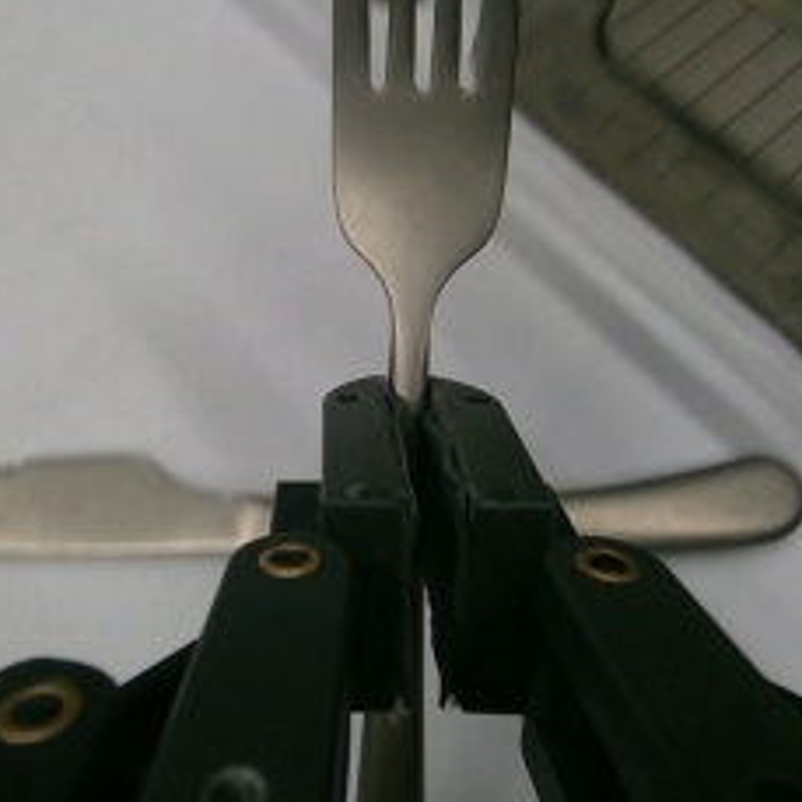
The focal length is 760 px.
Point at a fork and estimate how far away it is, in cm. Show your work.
Pixel: (418, 134)
Edge pixels: (334, 187), (502, 187)
Size in the image = 502 - 334 = 168 px
Real size ~ 2.1 cm
Distance = focal length * real size / size in the image = 760 * 2.1 / 168 = 9.5 cm
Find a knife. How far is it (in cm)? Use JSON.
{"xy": [75, 506], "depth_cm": 16.0}
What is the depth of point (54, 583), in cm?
15.4
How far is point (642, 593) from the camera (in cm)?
6.5
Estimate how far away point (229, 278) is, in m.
0.180
